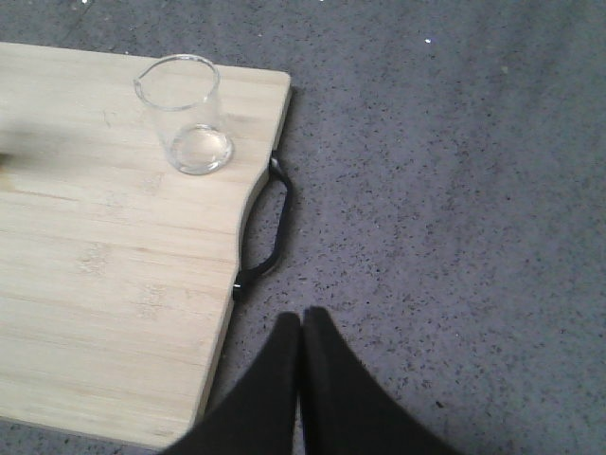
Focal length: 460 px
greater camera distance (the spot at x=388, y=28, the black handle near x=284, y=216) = spot at x=388, y=28
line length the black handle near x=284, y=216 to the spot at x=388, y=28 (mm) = 245
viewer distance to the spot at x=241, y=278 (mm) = 266
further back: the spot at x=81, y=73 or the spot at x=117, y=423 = spot at x=81, y=73
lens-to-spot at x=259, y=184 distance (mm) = 312
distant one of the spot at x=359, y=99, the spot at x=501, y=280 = spot at x=359, y=99
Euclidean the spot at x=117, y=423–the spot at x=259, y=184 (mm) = 162
